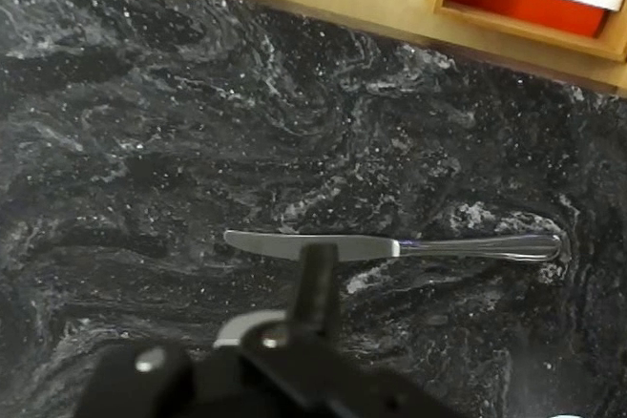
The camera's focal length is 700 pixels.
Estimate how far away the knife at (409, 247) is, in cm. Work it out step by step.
True size ≈ 22.7 cm
Edge pixels: (230, 245), (561, 250)
Size in the image = sqrt((561 - 230)^2 + (250 - 245)^2) = 331 px
Distance = focal length * true size / size in the image = 700 * 22.7 / 331 = 48.0 cm
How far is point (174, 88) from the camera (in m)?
0.427
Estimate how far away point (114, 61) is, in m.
0.419
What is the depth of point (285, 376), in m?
0.105
